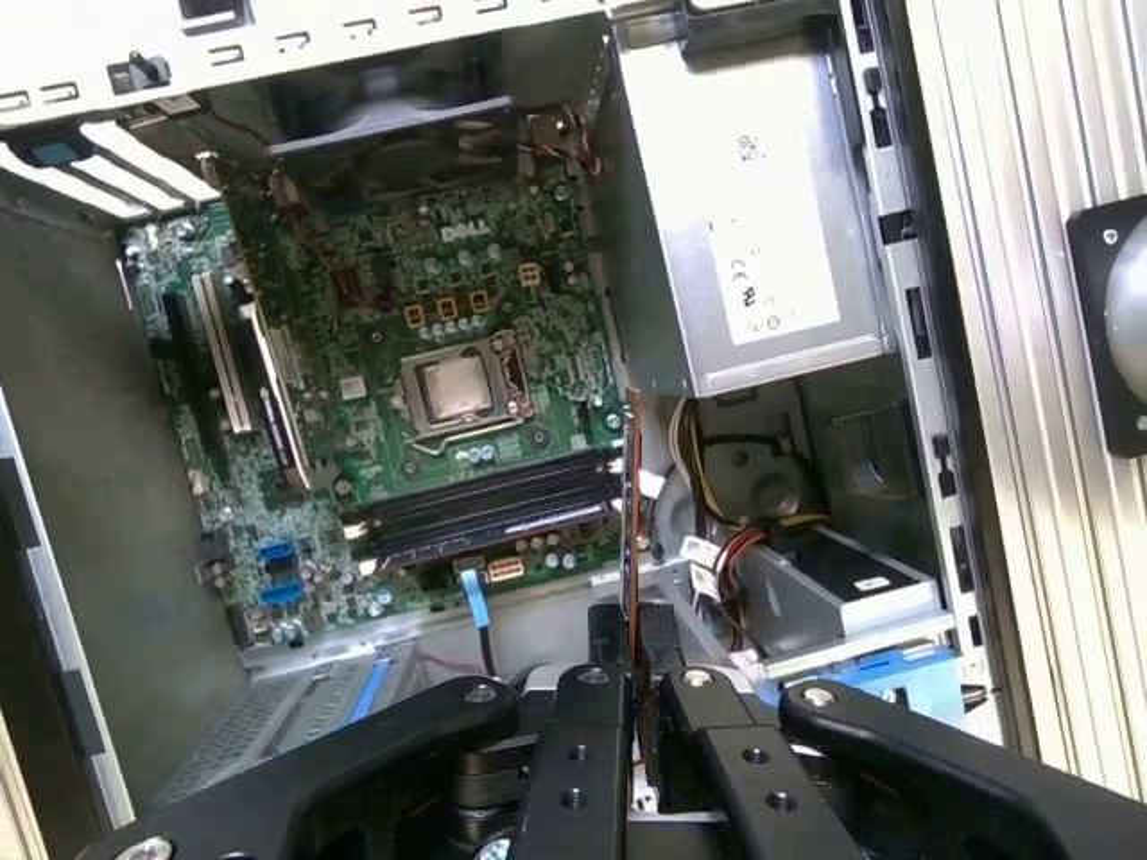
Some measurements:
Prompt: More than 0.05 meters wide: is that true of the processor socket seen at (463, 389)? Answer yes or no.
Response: Yes.

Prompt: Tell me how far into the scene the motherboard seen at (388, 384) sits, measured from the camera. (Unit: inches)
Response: 15.6

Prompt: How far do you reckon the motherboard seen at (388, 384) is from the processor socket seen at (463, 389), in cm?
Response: 4.2

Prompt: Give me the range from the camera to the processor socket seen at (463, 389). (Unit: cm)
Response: 39.4

